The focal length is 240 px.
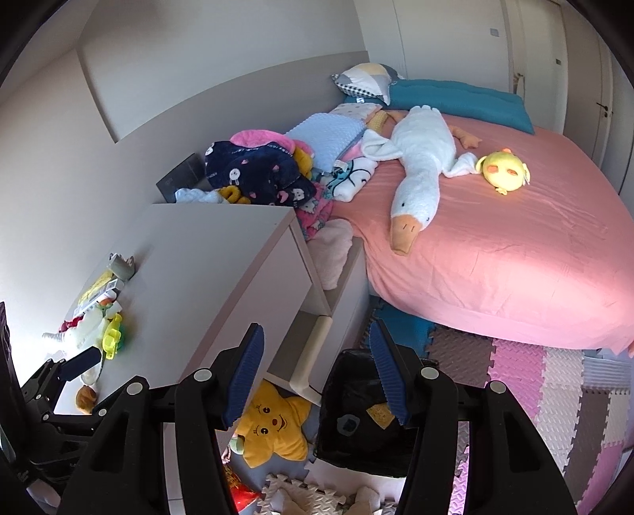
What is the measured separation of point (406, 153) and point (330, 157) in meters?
0.280

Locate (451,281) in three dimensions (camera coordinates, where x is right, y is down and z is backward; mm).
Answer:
(417, 47, -672)

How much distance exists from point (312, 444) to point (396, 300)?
0.631 m

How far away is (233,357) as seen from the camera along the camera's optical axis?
3.53 inches

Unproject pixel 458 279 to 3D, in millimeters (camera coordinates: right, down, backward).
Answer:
(431, 38, -650)

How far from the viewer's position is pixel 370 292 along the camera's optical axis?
0.943 metres

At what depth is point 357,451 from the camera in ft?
2.116

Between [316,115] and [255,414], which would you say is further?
[316,115]

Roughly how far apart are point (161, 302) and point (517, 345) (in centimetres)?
118.0

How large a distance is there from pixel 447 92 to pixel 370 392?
1802 mm

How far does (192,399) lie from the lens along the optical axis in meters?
0.061

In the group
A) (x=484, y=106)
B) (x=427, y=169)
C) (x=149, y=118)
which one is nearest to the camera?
(x=149, y=118)

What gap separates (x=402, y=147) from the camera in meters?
0.785

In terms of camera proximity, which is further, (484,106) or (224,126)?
(484,106)

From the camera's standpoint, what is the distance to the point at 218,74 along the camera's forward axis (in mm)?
612

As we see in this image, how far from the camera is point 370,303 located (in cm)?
98.5

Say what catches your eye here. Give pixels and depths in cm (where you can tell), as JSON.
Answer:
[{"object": "foam mats", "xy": [554, 397]}, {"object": "goose plush", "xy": [419, 170], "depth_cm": 68.0}, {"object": "pink bed", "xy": [516, 245], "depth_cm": 53.6}, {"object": "chick plush", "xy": [505, 170], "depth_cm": 62.4}, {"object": "star cushion", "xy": [273, 428], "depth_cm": 70.5}, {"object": "bin", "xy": [357, 431], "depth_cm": 69.3}]

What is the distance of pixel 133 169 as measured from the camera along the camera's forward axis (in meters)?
0.482
